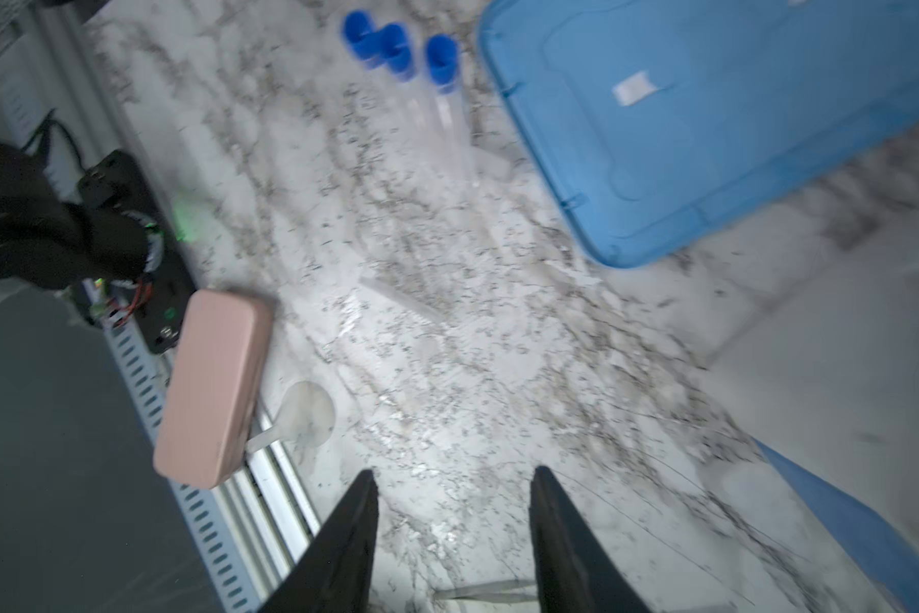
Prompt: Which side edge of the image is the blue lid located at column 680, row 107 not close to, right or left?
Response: left

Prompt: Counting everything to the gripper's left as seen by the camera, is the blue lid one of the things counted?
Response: no

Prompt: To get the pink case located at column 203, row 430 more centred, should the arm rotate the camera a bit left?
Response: yes

